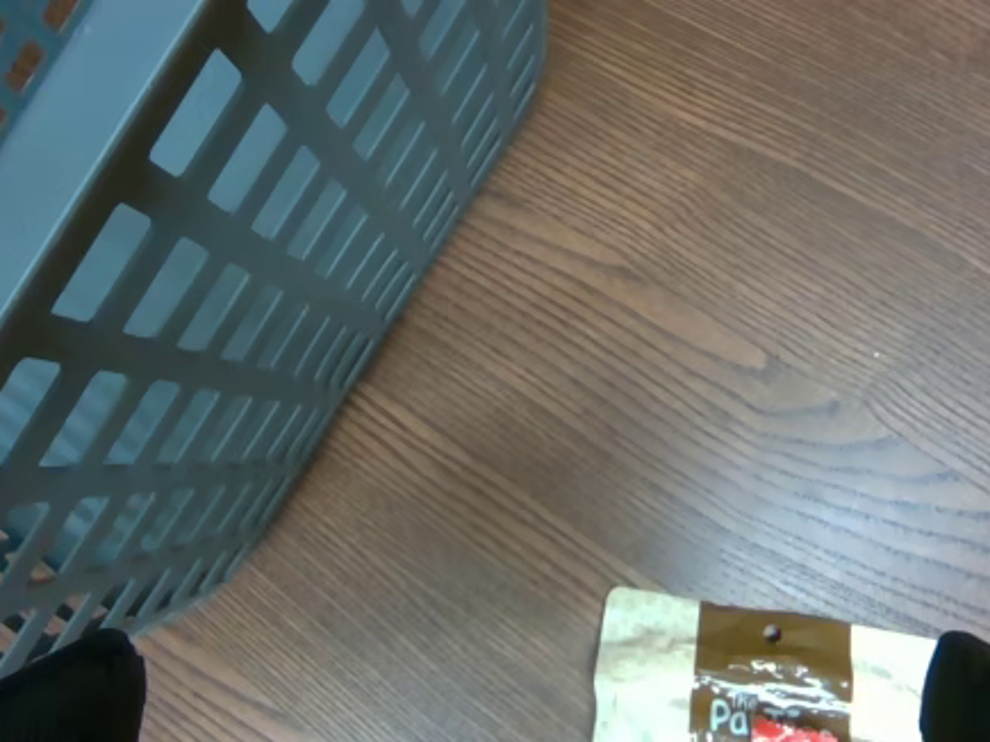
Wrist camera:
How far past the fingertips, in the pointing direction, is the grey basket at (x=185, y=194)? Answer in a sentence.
Ignoring sideways offset, the grey basket at (x=185, y=194) is ahead of the fingertips along the gripper's axis by 9.3 centimeters.
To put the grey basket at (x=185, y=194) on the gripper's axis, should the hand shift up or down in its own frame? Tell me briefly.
Go up.
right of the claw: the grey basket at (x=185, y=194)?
no
